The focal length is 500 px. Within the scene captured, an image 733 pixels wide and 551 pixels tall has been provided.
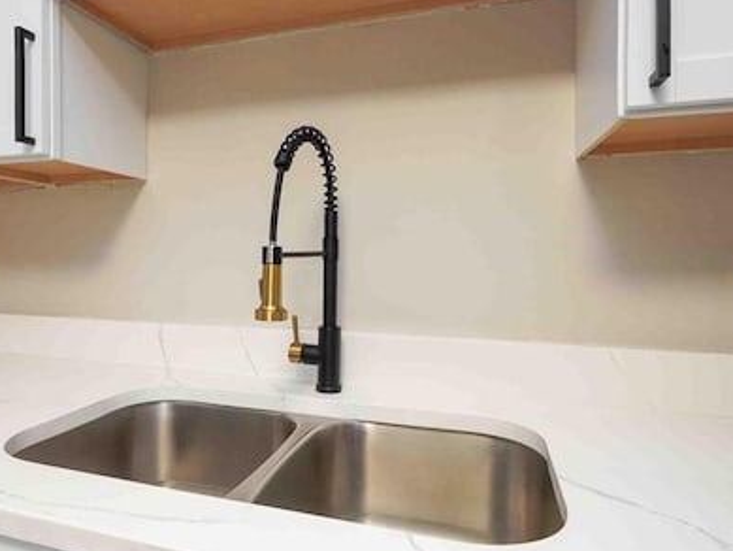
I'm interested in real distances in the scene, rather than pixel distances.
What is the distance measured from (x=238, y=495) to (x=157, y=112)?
3.00 ft

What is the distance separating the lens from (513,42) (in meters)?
0.99

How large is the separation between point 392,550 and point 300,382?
0.59 m

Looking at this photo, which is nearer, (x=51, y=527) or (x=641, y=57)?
(x=51, y=527)

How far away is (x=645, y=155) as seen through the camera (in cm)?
96

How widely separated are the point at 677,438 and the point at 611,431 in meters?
0.08

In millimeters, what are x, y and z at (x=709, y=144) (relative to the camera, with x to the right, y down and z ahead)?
(571, -223, 919)

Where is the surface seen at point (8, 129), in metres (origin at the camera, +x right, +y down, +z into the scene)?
(-0.70, -0.29, 0.90)

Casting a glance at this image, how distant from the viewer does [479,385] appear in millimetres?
988

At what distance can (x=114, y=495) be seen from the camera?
544mm

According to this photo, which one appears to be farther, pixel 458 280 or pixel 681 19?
pixel 458 280

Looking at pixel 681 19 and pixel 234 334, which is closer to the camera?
pixel 681 19

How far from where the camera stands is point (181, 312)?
1.14m

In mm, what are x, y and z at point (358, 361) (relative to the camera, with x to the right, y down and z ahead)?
(-23, 173, 1031)

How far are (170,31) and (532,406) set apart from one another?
109cm

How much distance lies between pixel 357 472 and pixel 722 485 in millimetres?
518

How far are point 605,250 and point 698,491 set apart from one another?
0.45 metres

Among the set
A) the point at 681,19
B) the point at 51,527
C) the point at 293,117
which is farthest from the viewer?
the point at 293,117

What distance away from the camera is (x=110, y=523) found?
0.49 meters

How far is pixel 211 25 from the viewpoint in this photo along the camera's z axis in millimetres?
1063

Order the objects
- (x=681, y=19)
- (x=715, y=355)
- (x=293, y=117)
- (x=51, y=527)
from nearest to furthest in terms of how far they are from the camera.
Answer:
1. (x=51, y=527)
2. (x=681, y=19)
3. (x=715, y=355)
4. (x=293, y=117)

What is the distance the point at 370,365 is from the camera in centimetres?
103

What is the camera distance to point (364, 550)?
47cm
